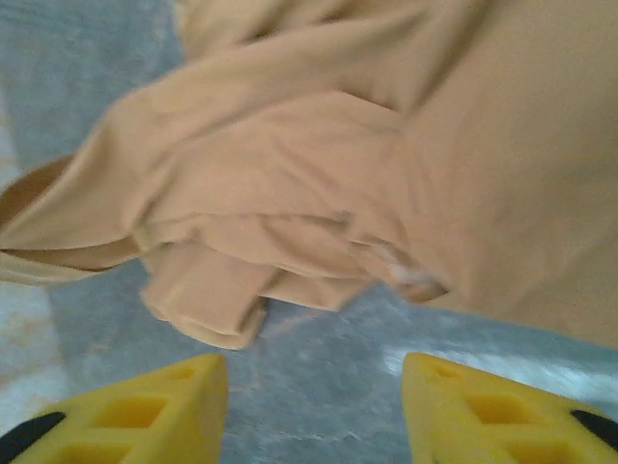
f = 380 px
fingertips—the cloth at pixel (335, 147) distance? Reply in plain English.

Something like 13.0cm.

